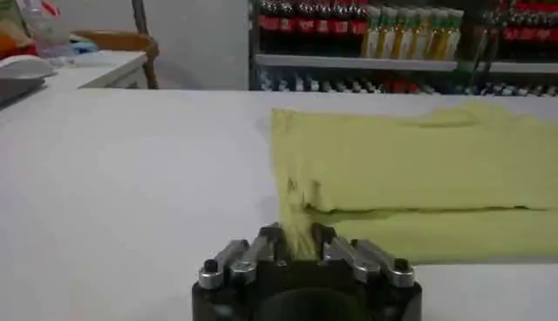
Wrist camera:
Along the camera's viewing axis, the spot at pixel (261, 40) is 1.239 meters out.
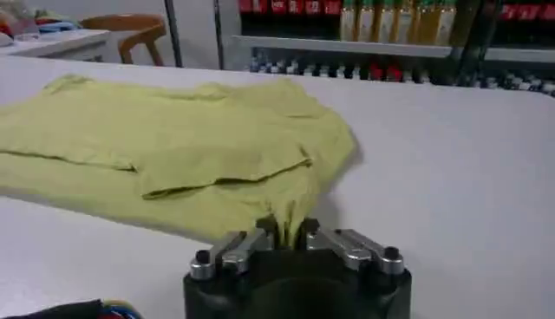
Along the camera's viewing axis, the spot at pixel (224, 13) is 1.234 meters out.
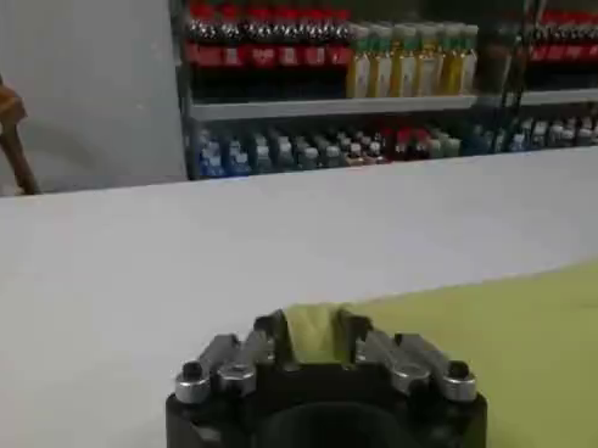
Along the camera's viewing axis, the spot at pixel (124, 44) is 1.445 meters out.
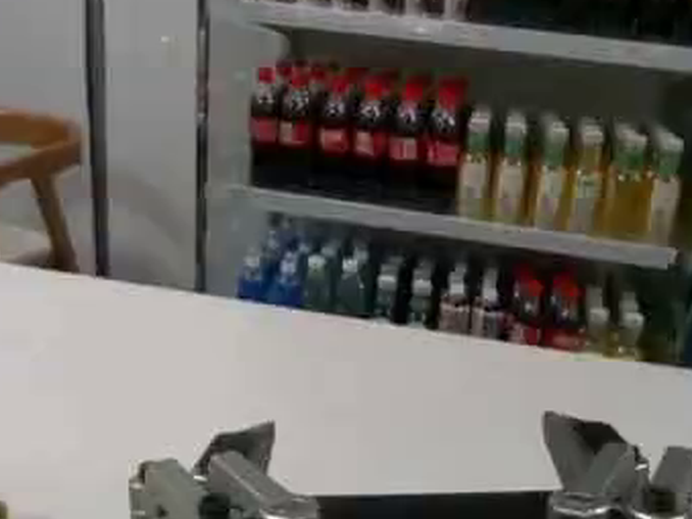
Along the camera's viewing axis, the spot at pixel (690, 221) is 1.195 meters out.
